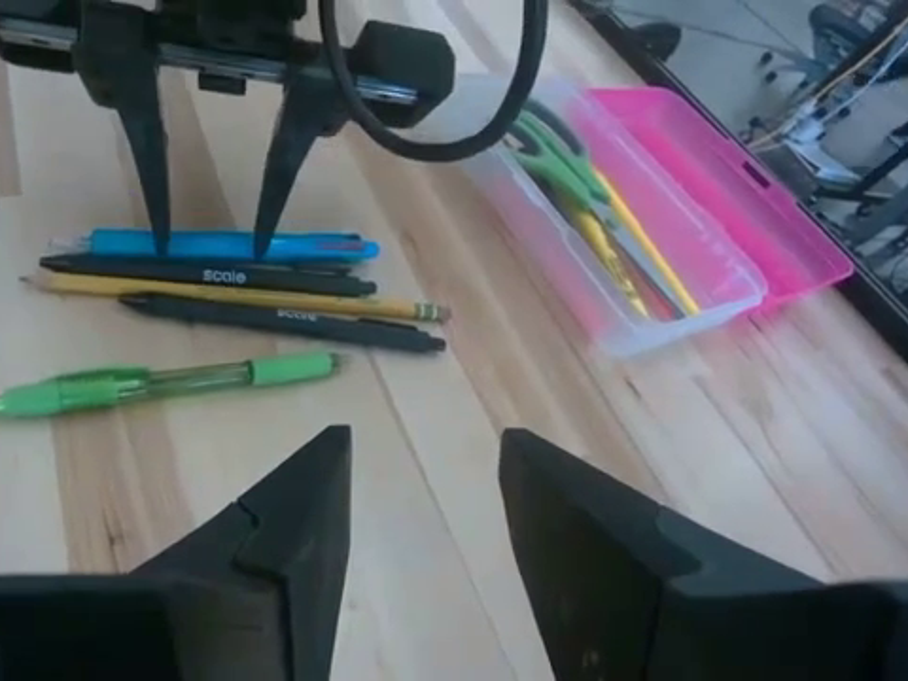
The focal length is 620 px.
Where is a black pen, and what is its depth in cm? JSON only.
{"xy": [362, 331], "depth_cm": 27.8}
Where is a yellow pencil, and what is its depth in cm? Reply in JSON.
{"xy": [59, 282], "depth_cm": 24.3}
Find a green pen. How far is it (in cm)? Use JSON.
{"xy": [97, 388], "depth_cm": 21.6}
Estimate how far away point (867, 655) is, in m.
0.037
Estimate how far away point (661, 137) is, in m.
0.533
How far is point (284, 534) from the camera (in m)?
0.067
